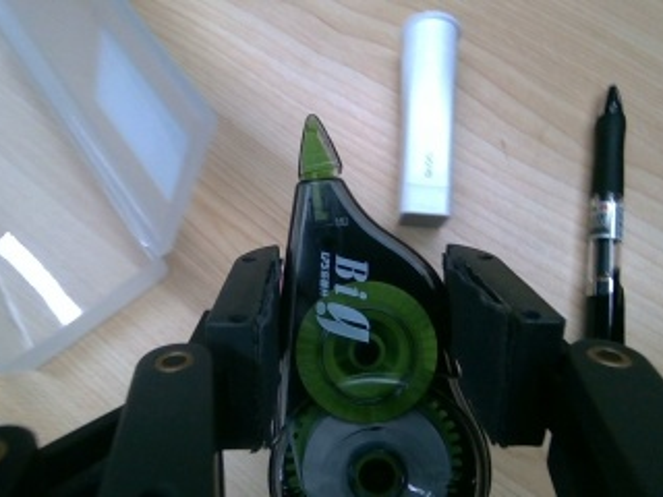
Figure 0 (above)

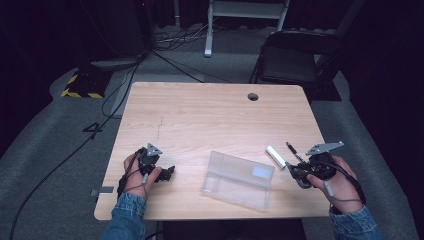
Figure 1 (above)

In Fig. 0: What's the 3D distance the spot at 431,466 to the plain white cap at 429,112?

5.5 in.

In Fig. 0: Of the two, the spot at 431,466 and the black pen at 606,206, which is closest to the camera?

The spot at 431,466.

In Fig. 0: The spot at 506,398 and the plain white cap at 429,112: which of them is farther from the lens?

The plain white cap at 429,112.

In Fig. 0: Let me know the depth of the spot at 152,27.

8.7 in.

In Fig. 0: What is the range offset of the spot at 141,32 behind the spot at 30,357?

1.5 in.

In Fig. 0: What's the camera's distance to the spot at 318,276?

3.6 in.

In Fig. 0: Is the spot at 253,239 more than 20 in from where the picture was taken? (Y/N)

N.

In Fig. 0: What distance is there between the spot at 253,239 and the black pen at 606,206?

5.8 in.

